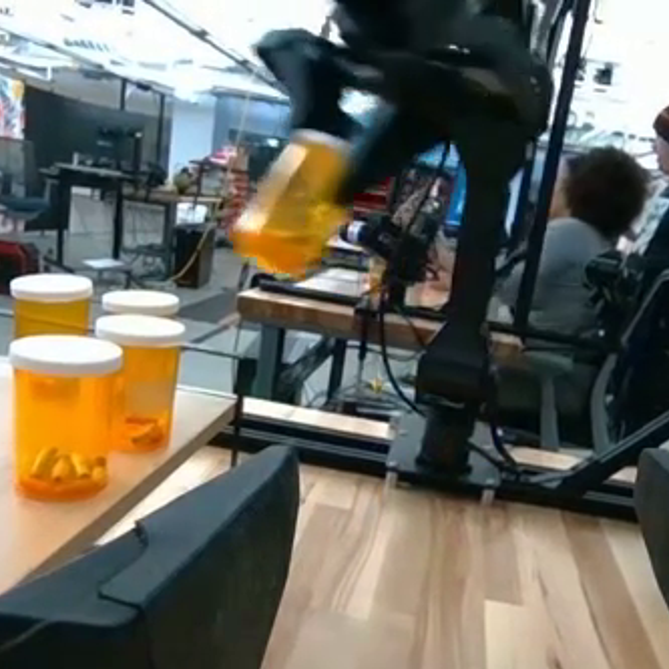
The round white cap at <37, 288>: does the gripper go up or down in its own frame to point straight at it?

down

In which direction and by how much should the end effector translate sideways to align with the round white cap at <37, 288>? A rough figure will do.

left by 240 mm

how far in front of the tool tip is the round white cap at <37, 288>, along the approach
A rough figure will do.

279 mm

